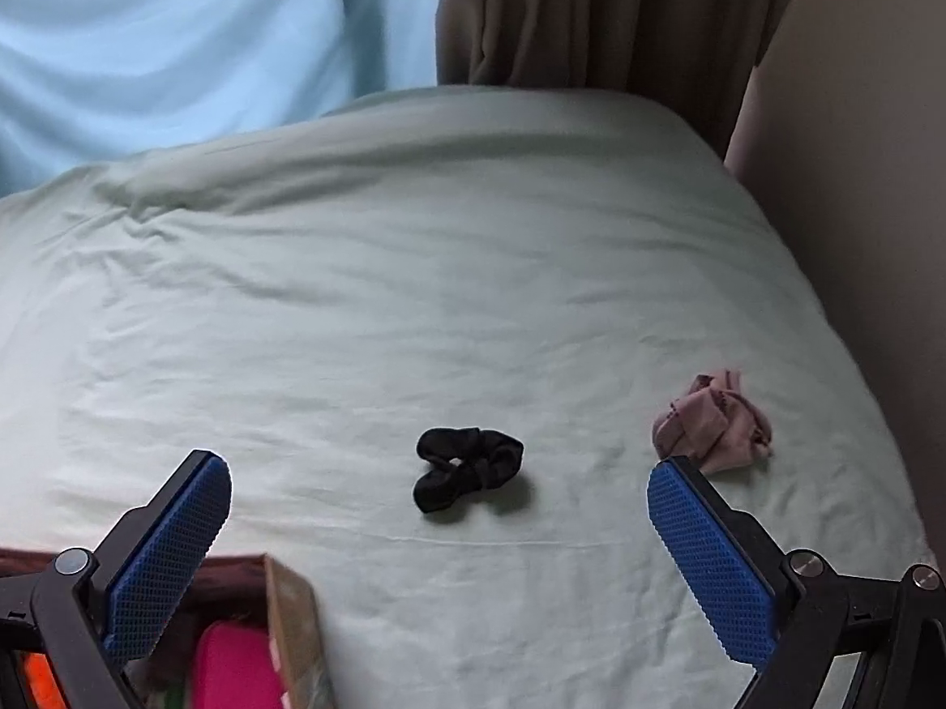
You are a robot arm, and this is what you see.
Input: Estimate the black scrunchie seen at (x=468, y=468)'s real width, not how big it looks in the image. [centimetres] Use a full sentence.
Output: From the image, the width of the black scrunchie seen at (x=468, y=468) is estimated at 6.6 centimetres.
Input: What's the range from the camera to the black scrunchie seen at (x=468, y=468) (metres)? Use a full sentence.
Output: The camera is separated from the black scrunchie seen at (x=468, y=468) by 0.353 metres.
